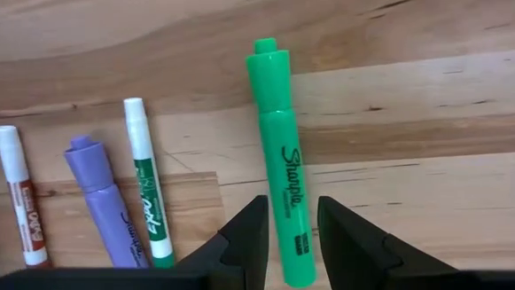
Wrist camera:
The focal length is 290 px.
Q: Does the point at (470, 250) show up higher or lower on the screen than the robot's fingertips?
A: lower
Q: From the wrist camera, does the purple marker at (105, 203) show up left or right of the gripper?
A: left
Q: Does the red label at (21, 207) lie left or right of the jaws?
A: left
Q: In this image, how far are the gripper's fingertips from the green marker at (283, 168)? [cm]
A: 2.4 cm
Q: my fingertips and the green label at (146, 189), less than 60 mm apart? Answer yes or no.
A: no
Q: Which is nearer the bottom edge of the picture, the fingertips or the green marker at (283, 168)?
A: the fingertips
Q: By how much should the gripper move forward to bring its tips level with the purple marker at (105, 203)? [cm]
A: 3.8 cm
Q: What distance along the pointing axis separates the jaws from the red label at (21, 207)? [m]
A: 0.054 m
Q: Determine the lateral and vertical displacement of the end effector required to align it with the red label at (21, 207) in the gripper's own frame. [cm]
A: left by 16.0 cm; down by 2.9 cm
